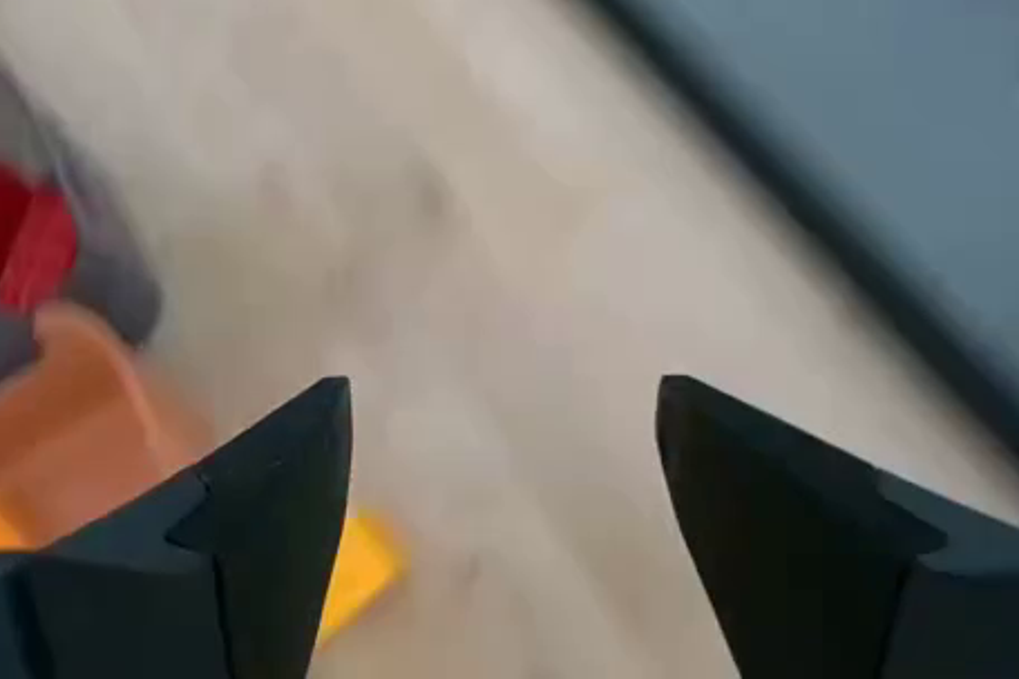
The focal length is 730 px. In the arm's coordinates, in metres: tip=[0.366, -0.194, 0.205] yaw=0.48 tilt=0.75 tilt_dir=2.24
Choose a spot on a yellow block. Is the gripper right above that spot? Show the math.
Yellow block: at (367, 559)
Spot straight below the gripper: (544, 506)
Error right in the picture ≈ -0.067 m
Error up in the picture ≈ -0.020 m
Picture right, in the arm's axes = (cos(yaw), sin(yaw)) = (cos(0.48), sin(0.48)) = (0.887, 0.462)
Picture up, in the arm's axes = (-sin(yaw), cos(yaw)) = (-0.462, 0.887)
Move = error right * picture right + error up * picture up = -0.067 * (0.887, 0.462) + (-0.020) * (-0.462, 0.887) = (-0.050, -0.049) m
Goal = tip + move = (0.366, -0.194) + (-0.050, -0.049) = (0.316, -0.243) m
Distance to move = sqrt((-0.050)^2 + (-0.049)^2) = 0.070 m
Lined up (within 0.02 m)? 0.070 >= 0.02, so no
